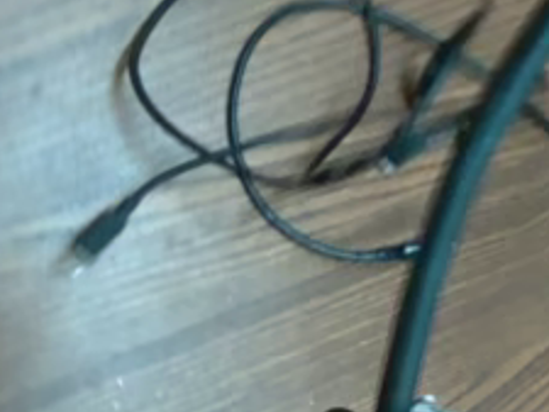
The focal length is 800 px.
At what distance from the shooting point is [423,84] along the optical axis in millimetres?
459

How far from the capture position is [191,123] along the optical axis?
41.1 cm

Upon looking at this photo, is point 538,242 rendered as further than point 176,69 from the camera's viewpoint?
Yes

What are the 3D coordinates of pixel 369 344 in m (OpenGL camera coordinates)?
(0.053, -0.076, -0.435)

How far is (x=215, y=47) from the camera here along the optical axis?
41.8cm

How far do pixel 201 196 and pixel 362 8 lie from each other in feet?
0.470

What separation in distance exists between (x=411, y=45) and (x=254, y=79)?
0.328 ft

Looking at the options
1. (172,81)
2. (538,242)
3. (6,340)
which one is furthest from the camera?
(538,242)

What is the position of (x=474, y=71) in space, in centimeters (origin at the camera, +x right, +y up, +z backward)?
(12.3, 8.2, -47.2)

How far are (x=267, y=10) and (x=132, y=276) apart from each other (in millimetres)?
156

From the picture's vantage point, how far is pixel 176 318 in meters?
0.402

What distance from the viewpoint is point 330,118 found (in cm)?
43.7

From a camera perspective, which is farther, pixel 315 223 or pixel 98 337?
pixel 315 223

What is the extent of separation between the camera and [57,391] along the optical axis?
0.382m

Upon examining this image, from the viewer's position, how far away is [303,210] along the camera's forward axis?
42.8 cm

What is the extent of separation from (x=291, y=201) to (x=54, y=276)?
0.122 m

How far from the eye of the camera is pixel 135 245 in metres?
0.398

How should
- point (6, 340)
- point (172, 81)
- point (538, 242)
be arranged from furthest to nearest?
point (538, 242)
point (172, 81)
point (6, 340)

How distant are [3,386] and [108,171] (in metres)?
0.106

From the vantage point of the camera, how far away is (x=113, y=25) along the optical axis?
401 millimetres

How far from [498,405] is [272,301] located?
156mm

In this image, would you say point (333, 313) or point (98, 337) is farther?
point (333, 313)

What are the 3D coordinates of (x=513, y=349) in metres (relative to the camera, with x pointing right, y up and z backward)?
(0.145, -0.087, -0.467)
